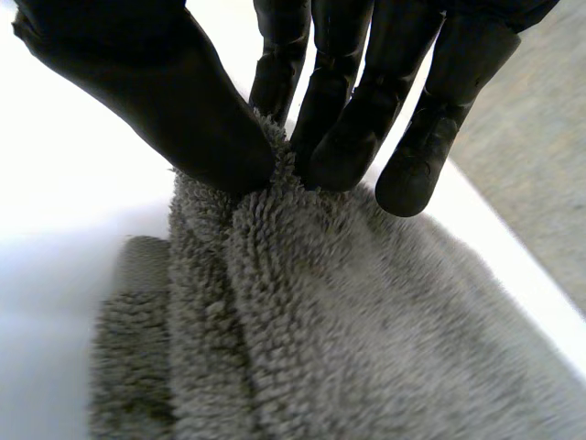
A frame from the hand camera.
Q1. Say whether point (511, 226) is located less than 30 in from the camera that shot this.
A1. Yes

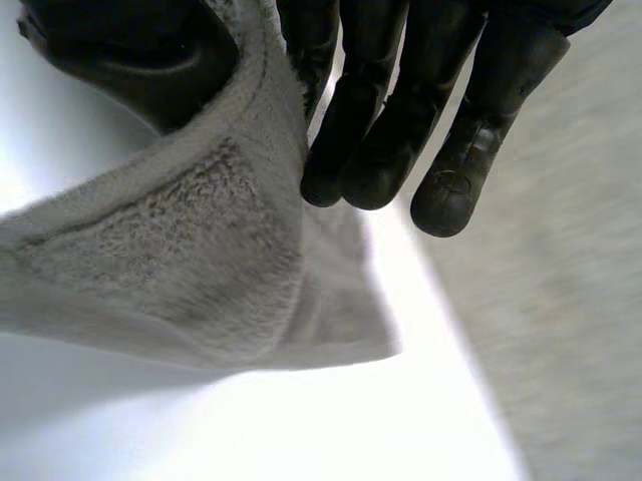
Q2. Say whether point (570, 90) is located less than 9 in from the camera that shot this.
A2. No

